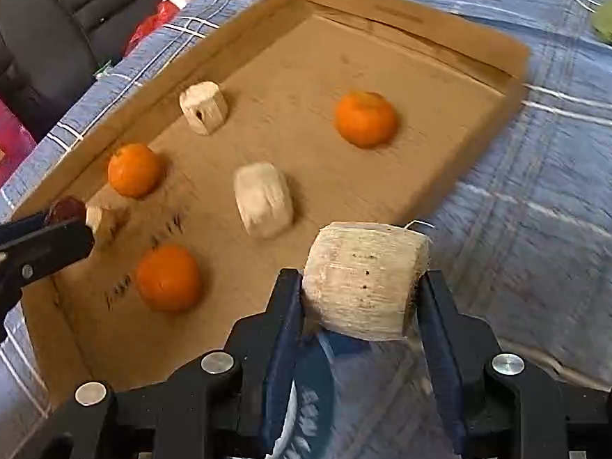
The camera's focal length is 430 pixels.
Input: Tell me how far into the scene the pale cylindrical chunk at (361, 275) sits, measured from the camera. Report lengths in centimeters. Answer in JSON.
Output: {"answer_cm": 10.8}
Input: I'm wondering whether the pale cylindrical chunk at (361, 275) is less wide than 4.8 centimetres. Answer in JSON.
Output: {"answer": true}
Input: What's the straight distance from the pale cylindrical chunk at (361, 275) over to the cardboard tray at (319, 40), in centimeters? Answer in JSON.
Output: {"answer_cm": 24.9}
